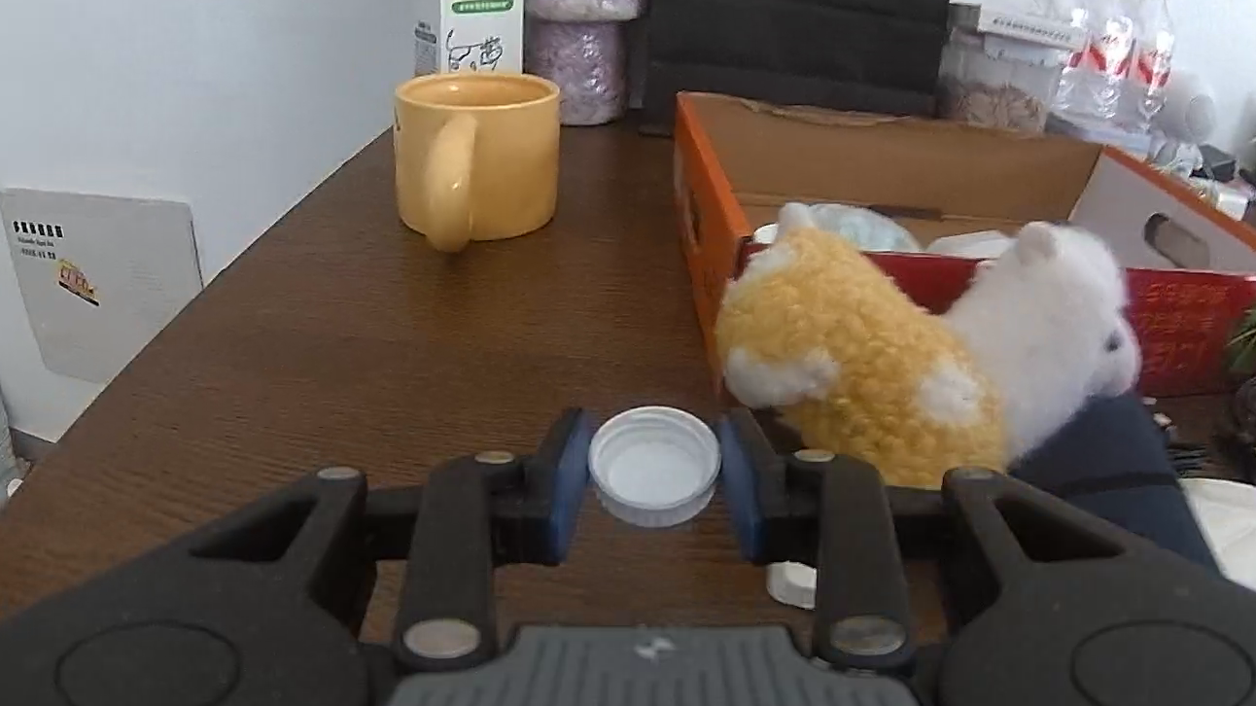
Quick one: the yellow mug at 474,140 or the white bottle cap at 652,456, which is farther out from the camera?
yellow mug
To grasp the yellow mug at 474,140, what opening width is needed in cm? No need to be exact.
9
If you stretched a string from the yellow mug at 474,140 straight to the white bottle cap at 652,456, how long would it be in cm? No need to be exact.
26
